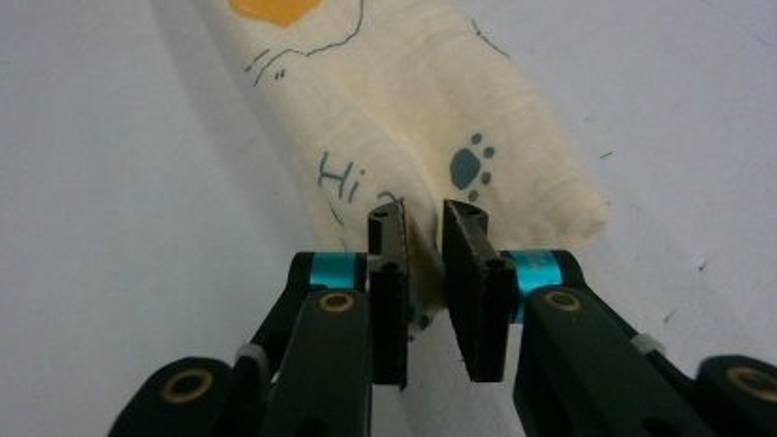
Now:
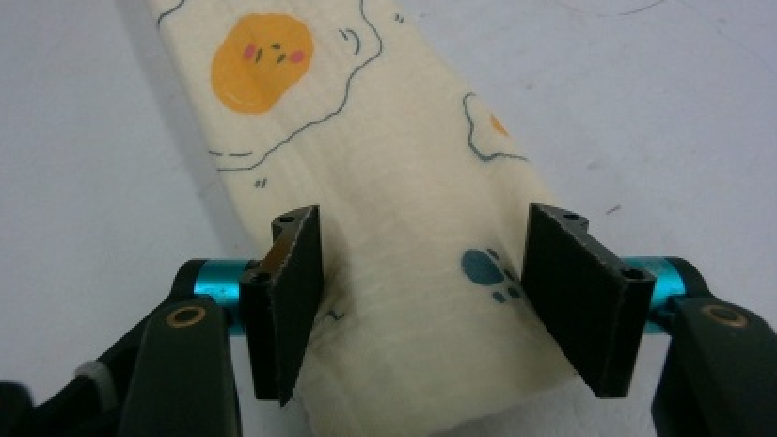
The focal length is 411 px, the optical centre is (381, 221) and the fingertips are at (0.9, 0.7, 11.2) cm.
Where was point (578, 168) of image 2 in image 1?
[575, 121]
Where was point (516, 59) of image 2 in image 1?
[520, 27]
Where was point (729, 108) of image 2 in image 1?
[710, 66]
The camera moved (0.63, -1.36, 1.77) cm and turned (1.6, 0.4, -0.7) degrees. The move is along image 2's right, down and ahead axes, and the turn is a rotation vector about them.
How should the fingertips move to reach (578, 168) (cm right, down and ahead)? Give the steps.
Match in image 1: (575, 121)
Lens distortion: small
Without the rotation = (575, 121) rotated by (-1.6, -0.4, 0.7) degrees = (571, 136)
Disparity in y = 136 − 168 = -32 px
Pixels from centre = 136 − 221 = -85 px
Depth = (focal length × move down − pixels from centre × move ahead) ÷ disparity = (411 × (-1.36) − (-85) × 1.77) ÷ (-32) = (-558.96 − (-150.45)) ÷ (-32) = -408.51 ÷ (-32) = 12.8 cm
Right of the camera = (x − centre x) × depth ÷ focal length = (578 − 381) × 12.8 ÷ 411 = 6.1 cm
Down from the camera = (y − centre y) × depth ÷ focal length = (168 − 221) × 12.8 ÷ 411 = -1.7 cm
From the fingertips = (right, down, depth) − fingertips = (6.1, -1.7, 12.8) − (0.9, 0.7, 11.2) = (5.2, -2.4, 1.6) cm
If I closed now, would that point be between the fingertips? no
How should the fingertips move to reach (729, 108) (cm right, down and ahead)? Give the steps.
Match in image 1: (710, 66)
Lens distortion: small
Without the rotation = (710, 66) rotated by (-1.6, -0.4, 0.7) degrees = (704, 84)
Disparity in x = 704 − 729 = -25 px
Pixels from centre = 704 − 381 = 323 px
Depth = (focal length × move right − pixels from centre × move ahead) ÷ disparity = (411 × 0.63 − 323 × 1.77) ÷ (-25) = (258.93 − 571.71) ÷ (-25) = -312.78 ÷ (-25) = 12.5 cm
Right of the camera = (x − centre x) × depth ÷ focal length = (729 − 381) × 12.5 ÷ 411 = 10.6 cm
Down from the camera = (y − centre y) × depth ÷ focal length = (108 − 221) × 12.5 ÷ 411 = -3.4 cm
From the fingertips = (right, down, depth) − fingertips = (10.6, -3.4, 12.5) − (0.9, 0.7, 11.2) = (9.7, -4.1, 1.3) cm
If I closed now, would that point be between the fingertips? no
